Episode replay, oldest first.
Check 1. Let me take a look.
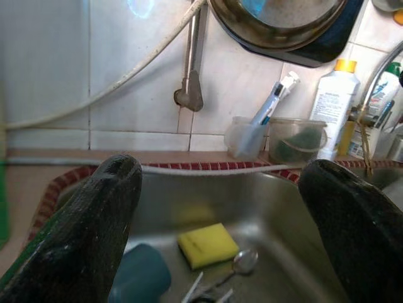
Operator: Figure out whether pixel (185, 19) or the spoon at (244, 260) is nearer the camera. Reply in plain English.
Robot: I'd say pixel (185, 19).
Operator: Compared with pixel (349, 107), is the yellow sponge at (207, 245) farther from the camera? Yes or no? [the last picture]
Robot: no
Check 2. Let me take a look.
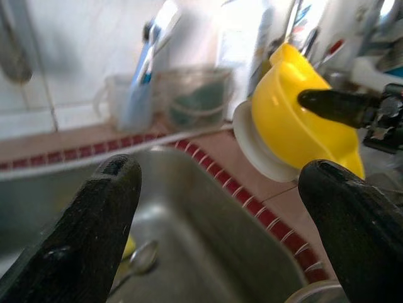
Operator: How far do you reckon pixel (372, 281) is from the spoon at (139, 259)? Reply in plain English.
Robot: Roughly 36.5 cm in a straight line.
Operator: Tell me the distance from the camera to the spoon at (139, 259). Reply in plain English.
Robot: I'd say 37.7 cm.
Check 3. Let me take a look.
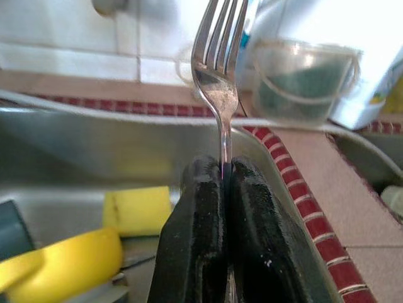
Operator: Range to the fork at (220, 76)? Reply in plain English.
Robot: It's about 11.4 cm away.
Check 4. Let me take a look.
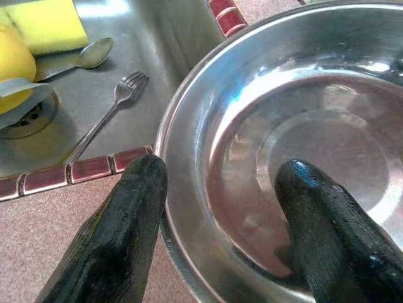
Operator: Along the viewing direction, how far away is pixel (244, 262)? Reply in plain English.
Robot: Roughly 11.4 cm from the viewpoint.
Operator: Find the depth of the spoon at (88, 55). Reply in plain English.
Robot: About 33.5 cm.
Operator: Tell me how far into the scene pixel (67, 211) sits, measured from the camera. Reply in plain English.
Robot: It's 14.9 cm away.
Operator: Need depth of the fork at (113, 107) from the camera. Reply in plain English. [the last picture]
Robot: About 32.3 cm.
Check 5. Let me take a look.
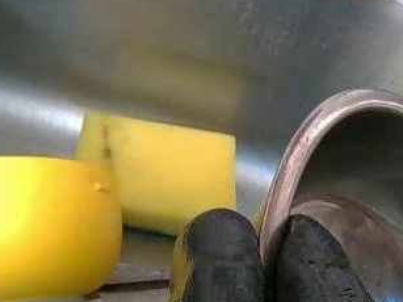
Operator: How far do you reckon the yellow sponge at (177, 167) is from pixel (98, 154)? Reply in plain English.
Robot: Around 4.4 cm, point to point.
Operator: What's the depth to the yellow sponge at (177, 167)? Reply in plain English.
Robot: 29.6 cm or so.
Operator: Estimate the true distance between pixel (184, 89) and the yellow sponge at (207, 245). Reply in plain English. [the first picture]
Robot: Best guess: 27.5 cm.
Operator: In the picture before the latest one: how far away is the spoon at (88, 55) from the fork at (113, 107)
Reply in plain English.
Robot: Approximately 8.1 cm.
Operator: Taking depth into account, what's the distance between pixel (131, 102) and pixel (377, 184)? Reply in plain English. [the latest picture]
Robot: Roughly 18.3 cm.
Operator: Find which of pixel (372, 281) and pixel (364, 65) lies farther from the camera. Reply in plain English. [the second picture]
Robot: Probably pixel (364, 65).
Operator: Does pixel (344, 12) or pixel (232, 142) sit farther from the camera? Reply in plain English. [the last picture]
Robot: That's pixel (232, 142).
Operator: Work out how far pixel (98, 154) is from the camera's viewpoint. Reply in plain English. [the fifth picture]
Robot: About 29.4 cm from the camera.
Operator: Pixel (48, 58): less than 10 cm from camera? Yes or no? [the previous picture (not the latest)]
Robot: no
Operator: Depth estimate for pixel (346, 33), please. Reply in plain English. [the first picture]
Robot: Approximately 52.4 cm.
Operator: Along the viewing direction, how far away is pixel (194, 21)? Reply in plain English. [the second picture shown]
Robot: It's 43.5 cm away.
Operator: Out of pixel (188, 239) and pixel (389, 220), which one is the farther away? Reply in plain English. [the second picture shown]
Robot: That would be pixel (188, 239).
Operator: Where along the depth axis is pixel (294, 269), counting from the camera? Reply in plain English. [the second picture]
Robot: It's roughly 24.3 cm from the lens.
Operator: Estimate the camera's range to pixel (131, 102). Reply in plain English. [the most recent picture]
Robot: 31.9 cm from the camera.
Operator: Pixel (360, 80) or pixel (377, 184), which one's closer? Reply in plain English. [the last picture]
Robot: Pixel (377, 184) is in front.
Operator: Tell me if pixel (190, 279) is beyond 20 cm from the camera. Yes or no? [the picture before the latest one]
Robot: no
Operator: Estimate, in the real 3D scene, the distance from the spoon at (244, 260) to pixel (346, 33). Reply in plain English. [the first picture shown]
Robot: Roughly 49.8 cm.
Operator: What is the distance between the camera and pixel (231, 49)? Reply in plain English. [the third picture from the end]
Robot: Looks like 11.7 cm.
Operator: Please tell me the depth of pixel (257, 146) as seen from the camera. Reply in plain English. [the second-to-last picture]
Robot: Looks like 14.6 cm.
